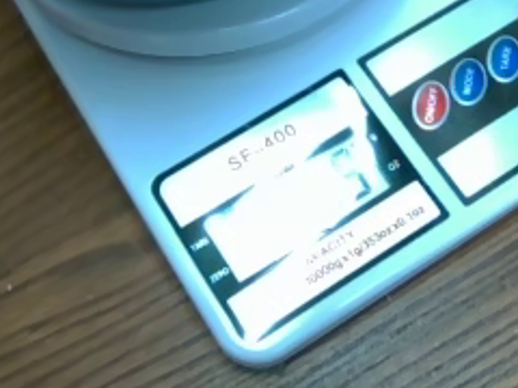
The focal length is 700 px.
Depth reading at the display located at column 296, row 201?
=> 0.202 meters
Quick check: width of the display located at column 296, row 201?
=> 0.067 meters
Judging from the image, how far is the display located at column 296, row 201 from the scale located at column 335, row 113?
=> 0.030 meters
